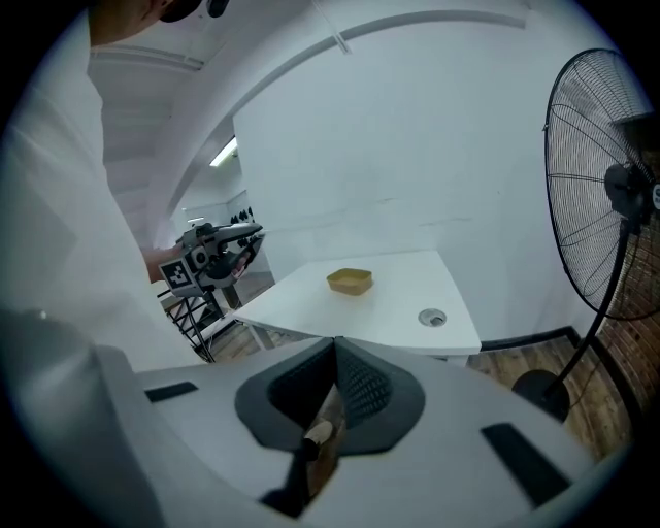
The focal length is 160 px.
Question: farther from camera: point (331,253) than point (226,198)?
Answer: no

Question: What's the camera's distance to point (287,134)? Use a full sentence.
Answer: The distance from the camera to point (287,134) is 31.2 inches.

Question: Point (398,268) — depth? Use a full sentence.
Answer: The estimated depth of point (398,268) from the camera is 24.1 inches.

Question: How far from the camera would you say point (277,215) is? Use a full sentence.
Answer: Point (277,215) appears at a camera distance of 40.1 inches.

